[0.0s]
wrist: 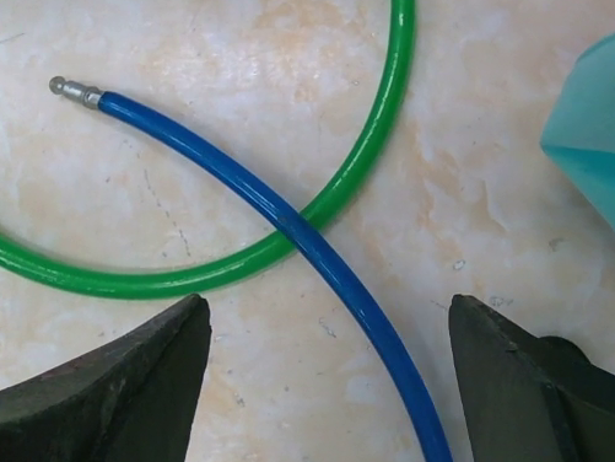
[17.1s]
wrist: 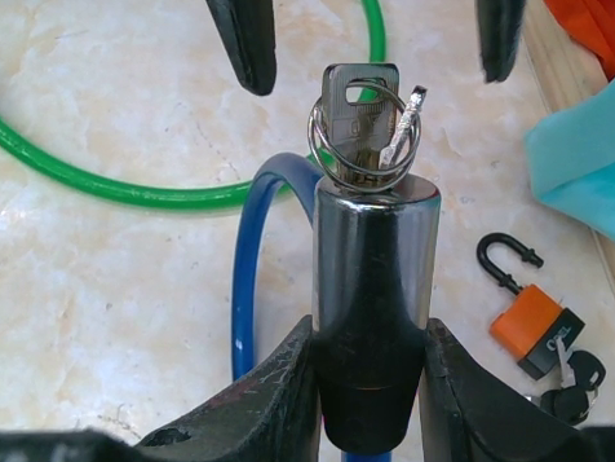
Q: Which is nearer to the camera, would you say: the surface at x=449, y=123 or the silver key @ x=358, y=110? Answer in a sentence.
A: Of the surface at x=449, y=123 and the silver key @ x=358, y=110, the camera is closer to the silver key @ x=358, y=110.
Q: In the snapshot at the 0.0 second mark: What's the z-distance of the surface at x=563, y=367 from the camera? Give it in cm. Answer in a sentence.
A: The camera is separated from the surface at x=563, y=367 by 9.0 cm.
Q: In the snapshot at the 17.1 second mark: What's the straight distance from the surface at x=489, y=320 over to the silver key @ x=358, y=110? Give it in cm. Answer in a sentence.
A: In the real scene, the surface at x=489, y=320 and the silver key @ x=358, y=110 are separated by 27.2 cm, point to point.
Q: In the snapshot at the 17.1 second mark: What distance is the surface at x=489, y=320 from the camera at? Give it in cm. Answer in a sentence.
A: The surface at x=489, y=320 has a depth from the camera of 33.7 cm.
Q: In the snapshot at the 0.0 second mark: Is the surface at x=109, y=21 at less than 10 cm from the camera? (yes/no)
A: No
